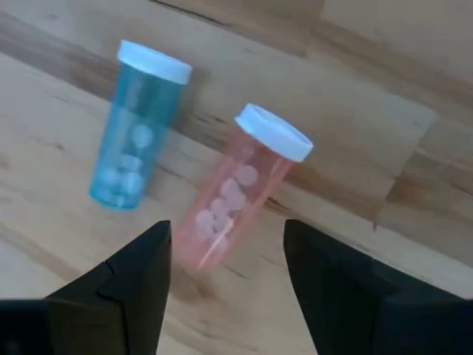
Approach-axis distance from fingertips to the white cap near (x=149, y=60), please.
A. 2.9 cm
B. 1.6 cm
A
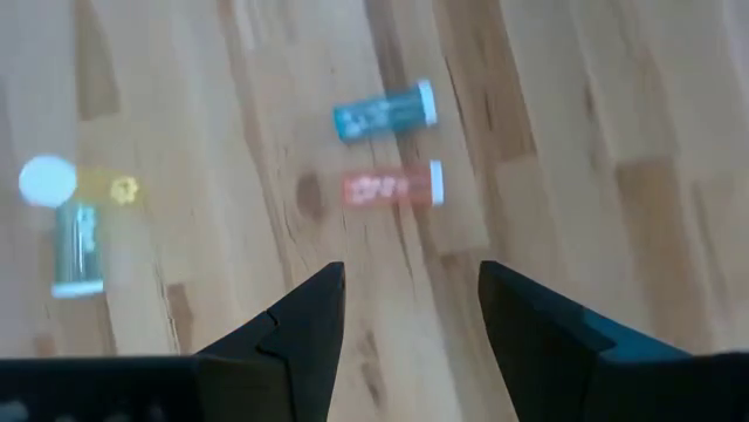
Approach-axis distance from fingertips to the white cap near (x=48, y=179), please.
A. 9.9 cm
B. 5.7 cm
A
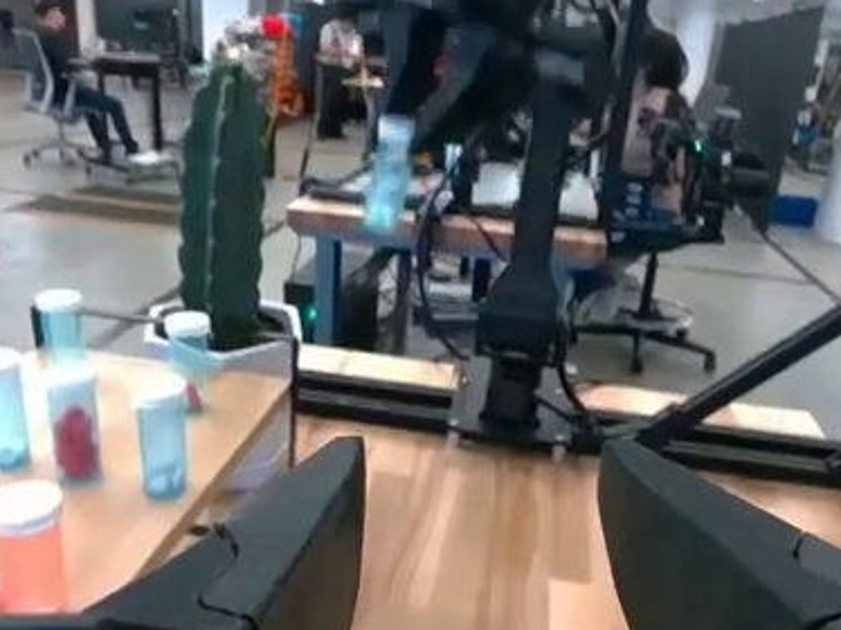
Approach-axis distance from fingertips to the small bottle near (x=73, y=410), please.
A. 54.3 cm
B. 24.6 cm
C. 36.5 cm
B
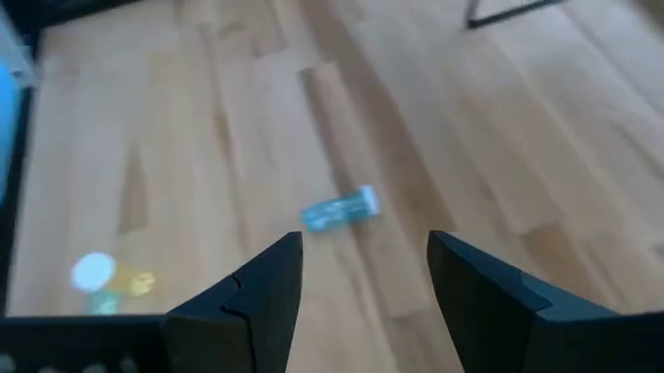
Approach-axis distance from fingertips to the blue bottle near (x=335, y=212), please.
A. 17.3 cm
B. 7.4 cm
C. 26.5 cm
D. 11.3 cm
A
